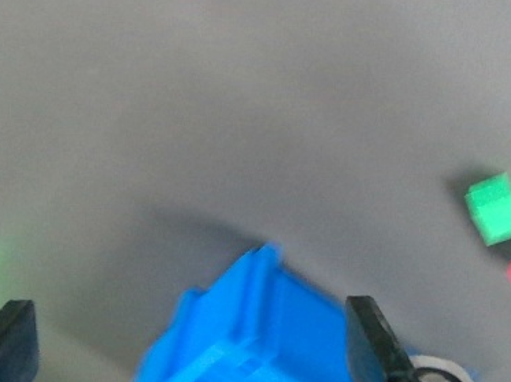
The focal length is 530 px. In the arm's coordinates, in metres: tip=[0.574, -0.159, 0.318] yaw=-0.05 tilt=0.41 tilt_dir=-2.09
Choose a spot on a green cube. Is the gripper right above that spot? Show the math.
Green cube: pixel (500, 215)
Going straight down, the gripper lands at: (286, 38)
Gap right in the image: about 0.190 m
Gap up in the image: about -0.139 m
Image right, in the arm's axes = (cos(yaw), sin(yaw)) = (cos(-0.05), sin(-0.05)) = (0.999, -0.050)
Image up, in the arm's axes = (-sin(yaw), cos(yaw)) = (0.050, 0.999)
Move = gap right * image right + gap up * image up = 0.190 * (0.999, -0.050) + (-0.139) * (0.050, 0.999) = (0.183, -0.148) m
Goal = tip + move = (0.574, -0.159) + (0.183, -0.148) = (0.757, -0.307) m
Distance to move = sqrt(0.183^2 + (-0.148)^2) = 0.235 m
Lined up (within 0.02 m)? 0.235 >= 0.02, so no
